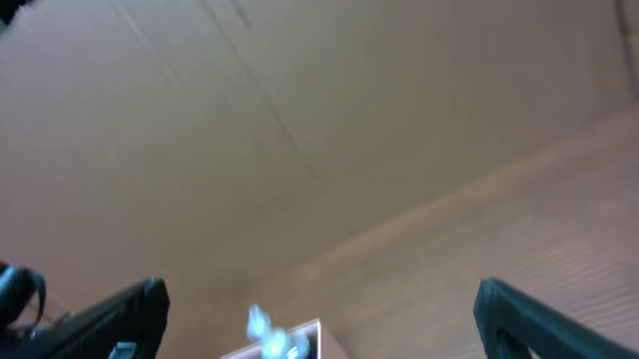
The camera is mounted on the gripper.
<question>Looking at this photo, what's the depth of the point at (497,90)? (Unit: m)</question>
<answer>0.677 meters.</answer>
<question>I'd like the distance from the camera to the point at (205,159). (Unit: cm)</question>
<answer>73.8 centimeters.</answer>
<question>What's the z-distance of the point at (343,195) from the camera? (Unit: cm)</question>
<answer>78.0 centimeters.</answer>
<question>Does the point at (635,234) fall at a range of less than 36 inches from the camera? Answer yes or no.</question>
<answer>Yes.</answer>
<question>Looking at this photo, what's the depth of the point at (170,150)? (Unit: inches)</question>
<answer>28.7 inches.</answer>
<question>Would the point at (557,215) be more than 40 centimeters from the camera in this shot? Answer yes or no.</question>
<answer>Yes.</answer>
